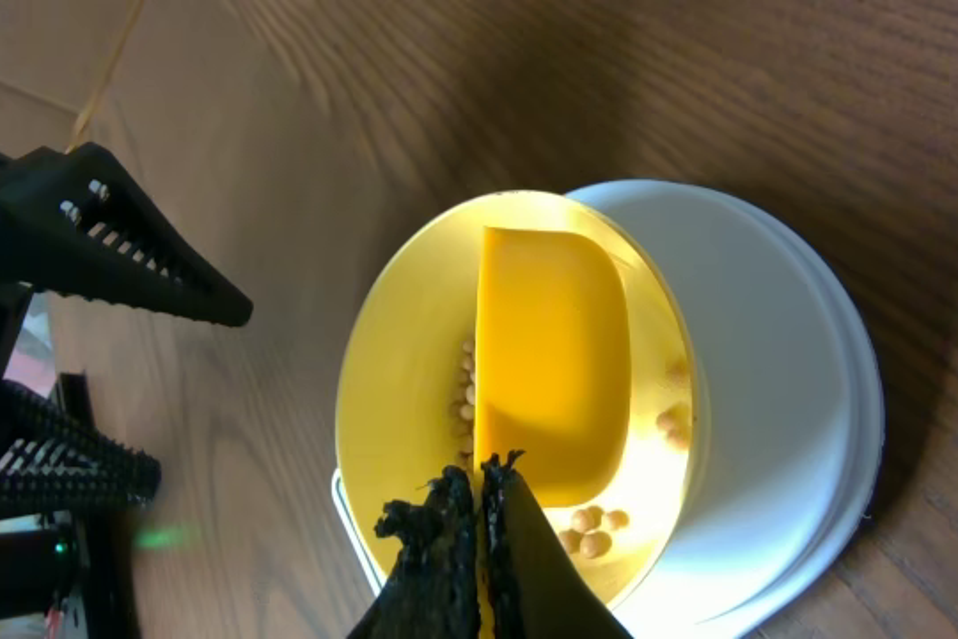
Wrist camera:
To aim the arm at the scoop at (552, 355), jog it 0.7 inches right and 0.6 inches up.
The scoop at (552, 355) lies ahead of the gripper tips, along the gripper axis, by 1.2 inches.
